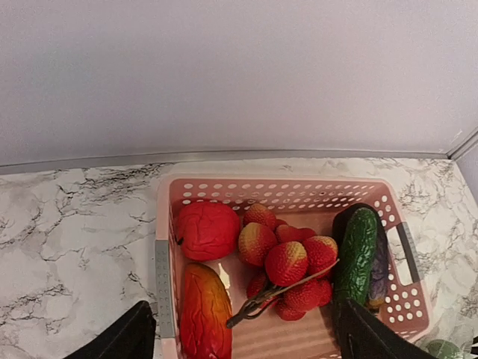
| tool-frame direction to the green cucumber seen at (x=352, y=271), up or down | Down. |
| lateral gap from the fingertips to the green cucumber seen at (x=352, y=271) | Right 11 centimeters. |
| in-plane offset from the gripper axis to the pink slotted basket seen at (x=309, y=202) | Right 8 centimeters, down 7 centimeters. |
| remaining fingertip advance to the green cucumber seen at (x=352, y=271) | 12 centimeters. |
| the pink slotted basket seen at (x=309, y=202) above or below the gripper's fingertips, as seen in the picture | Above. |
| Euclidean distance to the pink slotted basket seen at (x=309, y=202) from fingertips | 24 centimeters. |
